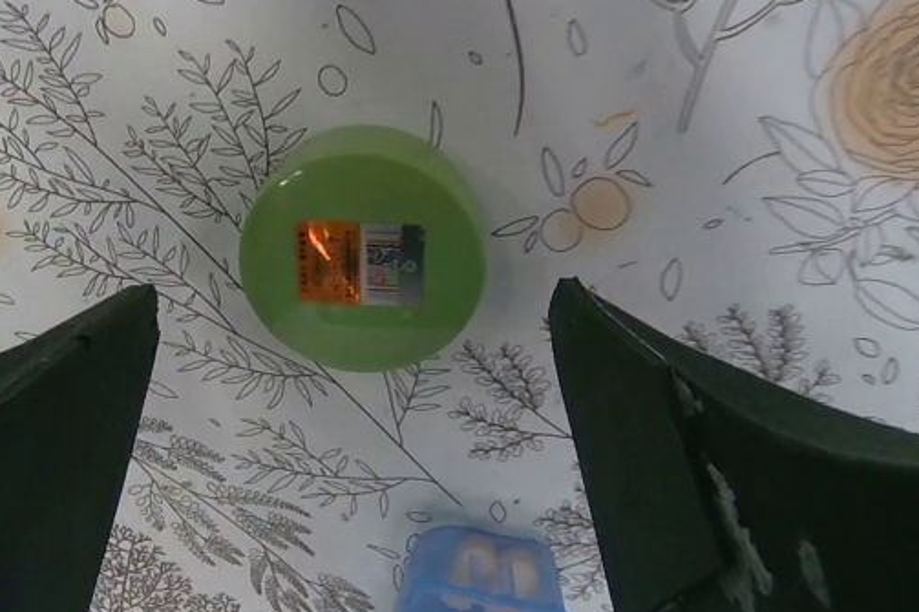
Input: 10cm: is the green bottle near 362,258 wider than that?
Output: No.
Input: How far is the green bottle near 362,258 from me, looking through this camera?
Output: 141mm.
